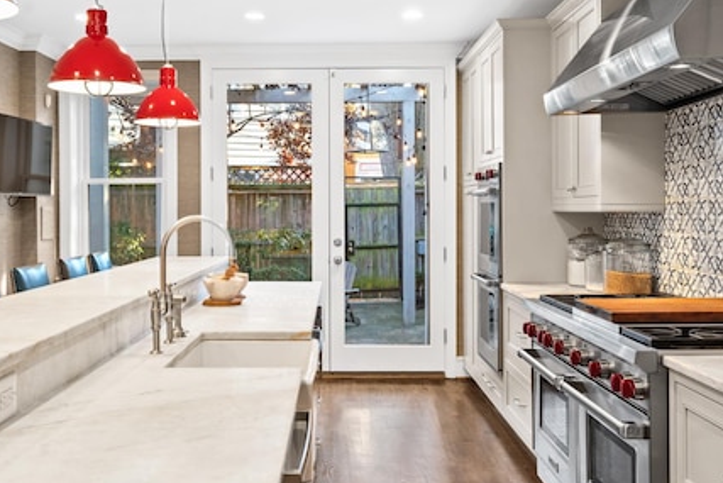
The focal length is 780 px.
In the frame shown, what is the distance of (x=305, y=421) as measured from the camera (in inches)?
82.2

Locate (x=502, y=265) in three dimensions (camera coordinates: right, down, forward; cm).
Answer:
(83, 14, 468)

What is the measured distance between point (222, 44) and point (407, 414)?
3.05 meters

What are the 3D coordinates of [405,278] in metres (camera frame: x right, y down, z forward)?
(0.34, 0.29, 6.06)

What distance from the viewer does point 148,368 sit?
6.65ft

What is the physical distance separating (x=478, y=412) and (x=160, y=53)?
11.7 feet

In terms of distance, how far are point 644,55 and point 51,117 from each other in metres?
4.74

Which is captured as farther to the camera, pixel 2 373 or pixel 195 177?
pixel 195 177

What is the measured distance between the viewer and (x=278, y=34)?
5.55 m

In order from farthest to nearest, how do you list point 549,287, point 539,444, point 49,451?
point 549,287 > point 539,444 > point 49,451

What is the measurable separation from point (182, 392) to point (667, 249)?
2.80 m

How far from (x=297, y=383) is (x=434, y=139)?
4.37m

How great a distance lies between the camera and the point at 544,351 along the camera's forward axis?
344cm

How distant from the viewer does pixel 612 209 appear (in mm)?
3797

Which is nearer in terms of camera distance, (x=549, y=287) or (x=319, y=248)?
(x=549, y=287)

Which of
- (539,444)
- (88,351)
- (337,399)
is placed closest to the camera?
(88,351)

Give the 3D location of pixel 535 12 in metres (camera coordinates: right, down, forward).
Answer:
(1.13, -1.48, 5.05)

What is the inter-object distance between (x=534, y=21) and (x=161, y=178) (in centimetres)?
308

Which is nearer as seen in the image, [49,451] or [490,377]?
[49,451]

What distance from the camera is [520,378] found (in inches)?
166

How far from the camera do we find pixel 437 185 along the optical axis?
236 inches

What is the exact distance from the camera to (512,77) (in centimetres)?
464

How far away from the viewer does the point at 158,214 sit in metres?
6.10
